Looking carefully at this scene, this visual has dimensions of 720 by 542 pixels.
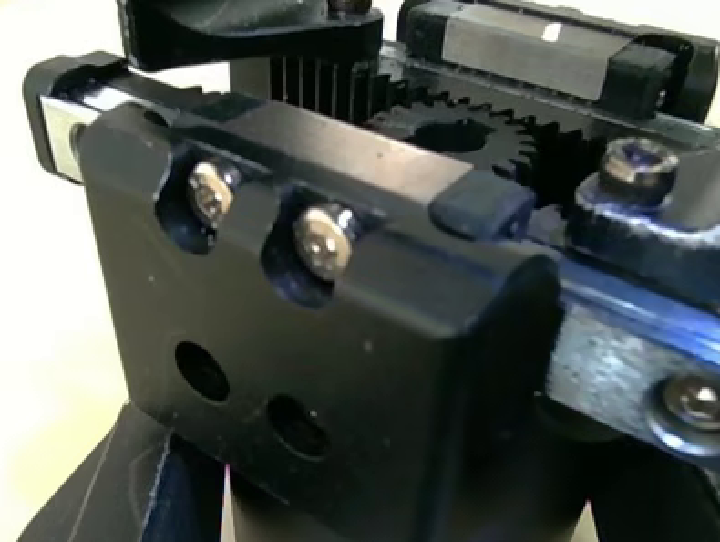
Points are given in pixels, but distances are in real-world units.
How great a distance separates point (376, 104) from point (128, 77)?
0.026 metres

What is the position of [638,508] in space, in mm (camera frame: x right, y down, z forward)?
(29, 24, 73)

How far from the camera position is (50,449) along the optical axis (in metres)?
0.110

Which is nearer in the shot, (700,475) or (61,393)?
(700,475)

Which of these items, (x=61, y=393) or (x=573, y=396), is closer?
(x=573, y=396)

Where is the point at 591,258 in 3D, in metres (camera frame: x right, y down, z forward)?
(0.017, -0.001, 0.054)

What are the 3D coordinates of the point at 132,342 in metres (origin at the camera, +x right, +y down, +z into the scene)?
(-0.020, 0.006, 0.062)

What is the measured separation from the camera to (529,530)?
69mm

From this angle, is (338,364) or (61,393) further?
(61,393)

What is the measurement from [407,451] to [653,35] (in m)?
0.050

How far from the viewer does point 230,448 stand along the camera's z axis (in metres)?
0.060

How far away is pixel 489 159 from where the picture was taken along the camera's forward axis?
66 millimetres

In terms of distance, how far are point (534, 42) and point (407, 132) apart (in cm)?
1.6

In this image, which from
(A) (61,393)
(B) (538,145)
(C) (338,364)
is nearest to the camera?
(C) (338,364)

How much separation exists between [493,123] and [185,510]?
4.8 cm

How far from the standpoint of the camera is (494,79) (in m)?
0.078

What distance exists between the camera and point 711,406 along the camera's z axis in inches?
1.96

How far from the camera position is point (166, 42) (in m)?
0.068

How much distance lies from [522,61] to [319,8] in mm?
22

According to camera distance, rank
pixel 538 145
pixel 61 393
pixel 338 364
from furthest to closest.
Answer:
pixel 61 393
pixel 538 145
pixel 338 364

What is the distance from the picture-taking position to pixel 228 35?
0.229ft

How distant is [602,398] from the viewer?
0.174ft

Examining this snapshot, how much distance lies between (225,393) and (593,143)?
0.041 meters
